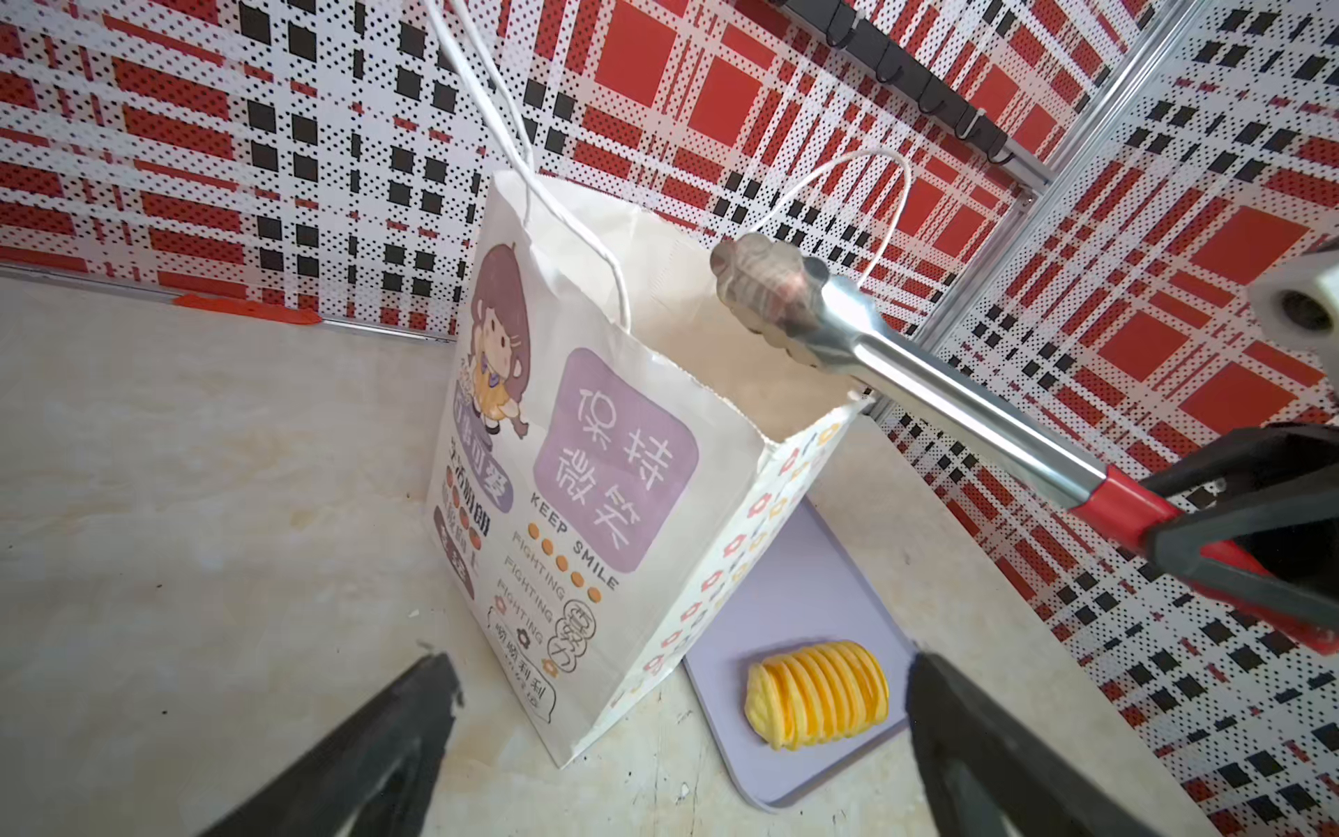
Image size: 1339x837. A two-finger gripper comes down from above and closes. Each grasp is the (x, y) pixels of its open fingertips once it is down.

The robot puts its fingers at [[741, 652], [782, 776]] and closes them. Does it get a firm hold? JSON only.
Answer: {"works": false, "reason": "off_balance"}

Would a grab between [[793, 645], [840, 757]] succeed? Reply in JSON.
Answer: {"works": true}

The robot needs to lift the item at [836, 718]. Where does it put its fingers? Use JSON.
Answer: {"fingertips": [[790, 644], [840, 758]]}

